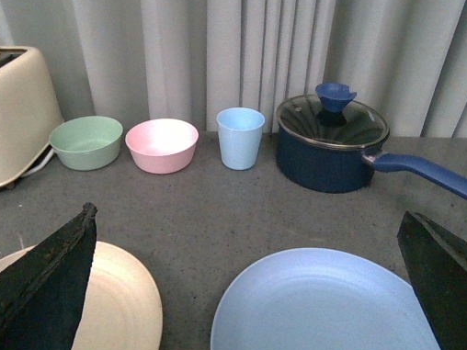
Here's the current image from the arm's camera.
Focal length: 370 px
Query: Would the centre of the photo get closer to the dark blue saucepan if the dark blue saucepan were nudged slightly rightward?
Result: No
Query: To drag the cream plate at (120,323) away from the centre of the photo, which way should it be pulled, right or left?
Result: Left
